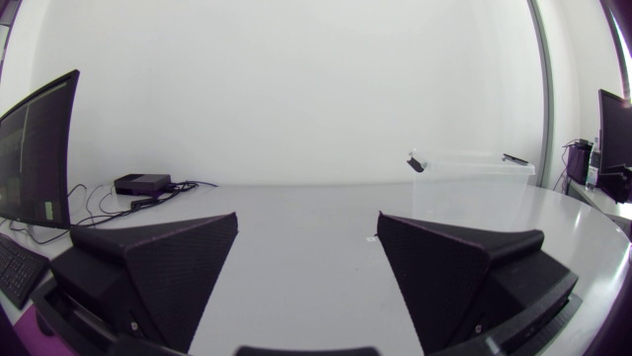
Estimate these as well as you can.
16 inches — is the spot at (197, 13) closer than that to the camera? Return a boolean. False
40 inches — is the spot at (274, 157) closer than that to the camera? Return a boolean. True
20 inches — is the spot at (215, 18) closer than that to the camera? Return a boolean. False
